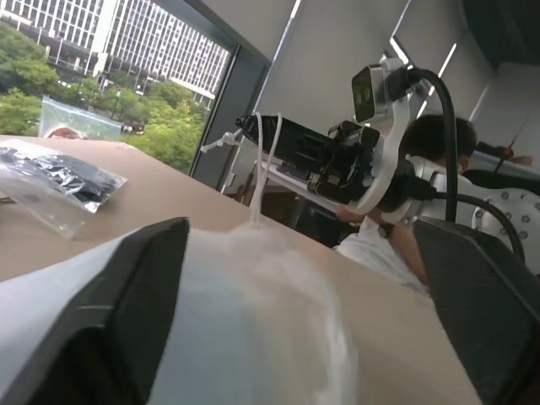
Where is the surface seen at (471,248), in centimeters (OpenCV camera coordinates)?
(4.5, 1.0, 7.3)

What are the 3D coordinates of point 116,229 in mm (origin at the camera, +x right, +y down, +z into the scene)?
(-181, 30, 390)

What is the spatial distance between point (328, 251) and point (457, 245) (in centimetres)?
66.4

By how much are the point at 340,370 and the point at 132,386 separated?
0.945 feet

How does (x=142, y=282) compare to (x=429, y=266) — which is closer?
(x=142, y=282)

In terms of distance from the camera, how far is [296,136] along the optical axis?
247mm

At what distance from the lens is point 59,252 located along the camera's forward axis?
1.007ft

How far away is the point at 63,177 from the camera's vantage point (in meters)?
0.394

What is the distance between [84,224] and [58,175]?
0.250 ft

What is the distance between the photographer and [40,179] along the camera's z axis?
1.164 feet

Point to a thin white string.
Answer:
(257, 187)

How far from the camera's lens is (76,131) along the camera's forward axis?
88.7 cm

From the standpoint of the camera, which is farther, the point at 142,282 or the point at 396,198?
the point at 396,198

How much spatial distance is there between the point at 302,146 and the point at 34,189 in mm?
291

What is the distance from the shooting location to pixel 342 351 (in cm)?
33.6

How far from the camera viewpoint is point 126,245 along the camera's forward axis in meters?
0.073

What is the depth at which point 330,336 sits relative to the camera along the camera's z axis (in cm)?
35.1

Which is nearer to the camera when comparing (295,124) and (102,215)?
(295,124)
